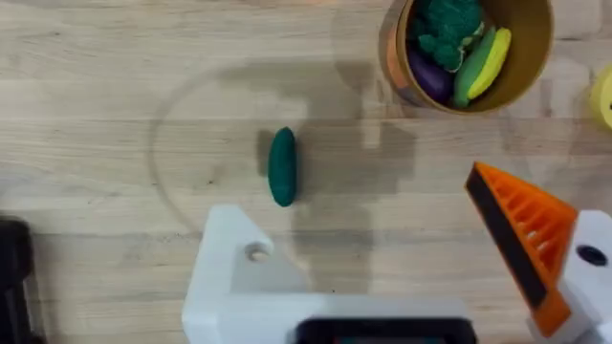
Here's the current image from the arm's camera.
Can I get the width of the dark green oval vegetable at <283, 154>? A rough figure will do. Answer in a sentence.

Edge to edge, the dark green oval vegetable at <283, 154> spans 3 centimetres.

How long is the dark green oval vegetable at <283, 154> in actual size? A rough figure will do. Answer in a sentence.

Taking its longest dimension, the dark green oval vegetable at <283, 154> measures about 9 centimetres.

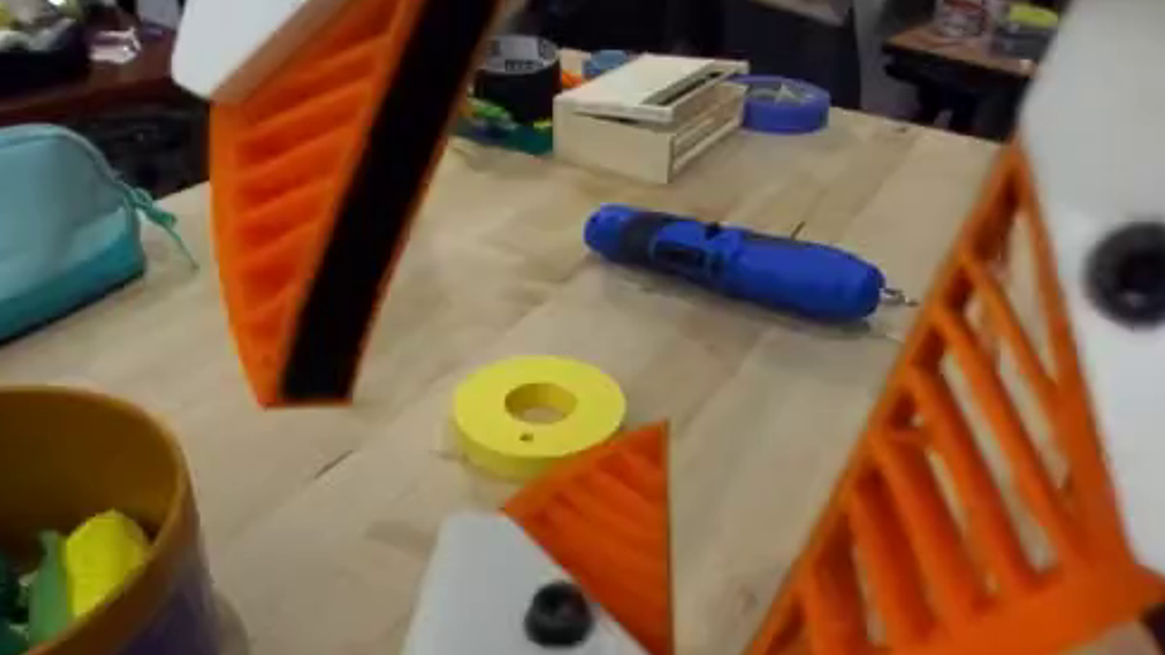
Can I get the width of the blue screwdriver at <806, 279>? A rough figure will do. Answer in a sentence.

Edge to edge, the blue screwdriver at <806, 279> spans 4 centimetres.

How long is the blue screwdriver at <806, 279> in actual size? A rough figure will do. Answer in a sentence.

Taking its longest dimension, the blue screwdriver at <806, 279> measures about 21 centimetres.

